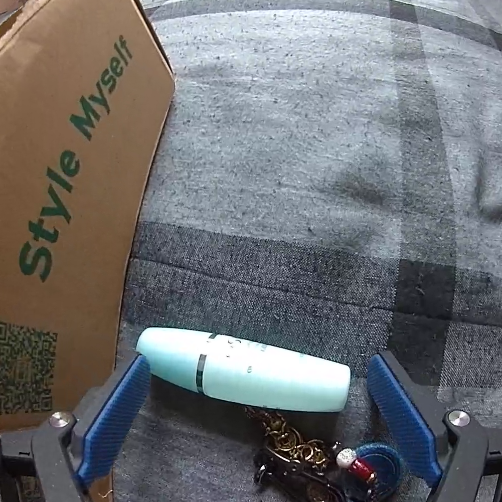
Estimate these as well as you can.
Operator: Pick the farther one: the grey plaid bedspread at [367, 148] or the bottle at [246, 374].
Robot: grey plaid bedspread
